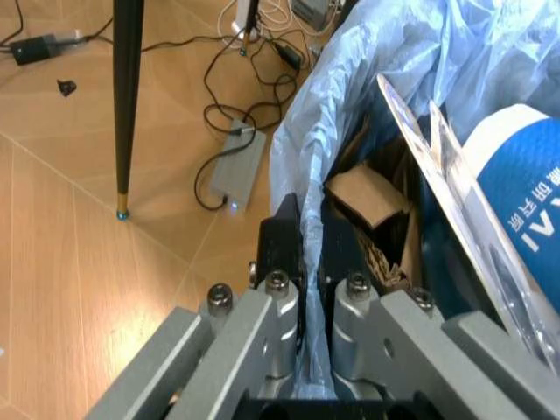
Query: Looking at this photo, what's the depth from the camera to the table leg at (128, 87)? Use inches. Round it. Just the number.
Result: 21
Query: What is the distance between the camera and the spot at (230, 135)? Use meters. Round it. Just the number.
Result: 1.02
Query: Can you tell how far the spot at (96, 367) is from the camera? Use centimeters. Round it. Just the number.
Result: 68
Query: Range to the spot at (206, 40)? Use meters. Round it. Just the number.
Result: 1.24
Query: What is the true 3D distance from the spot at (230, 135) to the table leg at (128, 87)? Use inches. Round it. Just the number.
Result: 20
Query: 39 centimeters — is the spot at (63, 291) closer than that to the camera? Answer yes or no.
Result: No.
